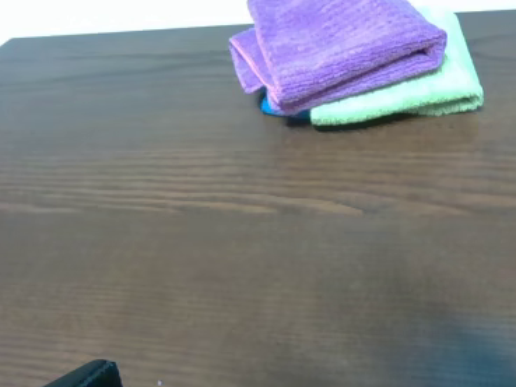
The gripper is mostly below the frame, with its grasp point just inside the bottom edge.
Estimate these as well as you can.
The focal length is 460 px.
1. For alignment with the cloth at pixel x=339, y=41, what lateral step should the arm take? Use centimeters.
From here, 1.1 centimeters right.
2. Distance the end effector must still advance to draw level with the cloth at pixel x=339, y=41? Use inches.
Looks like 12.6 inches.
